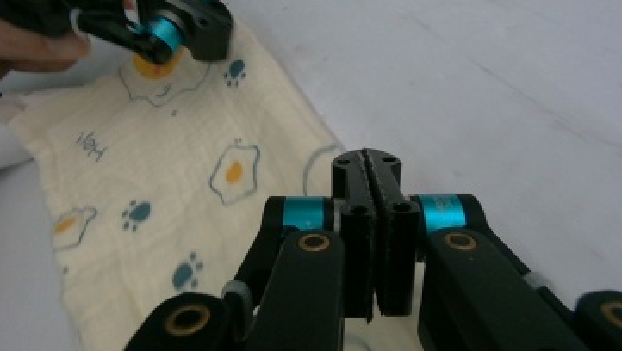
Input: how about the cloth at pixel <157, 195>, is it farther than 120 mm from the camera
Output: yep
Input: Tell me how far it is between the cloth at pixel <157, 195> and the surface at <85, 66>. I need it in mm. Number only.
Output: 145
Input: Measure the surface at <466, 6> to the surface at <259, 341>, straight line. I need it in mm. Number only.
Output: 183
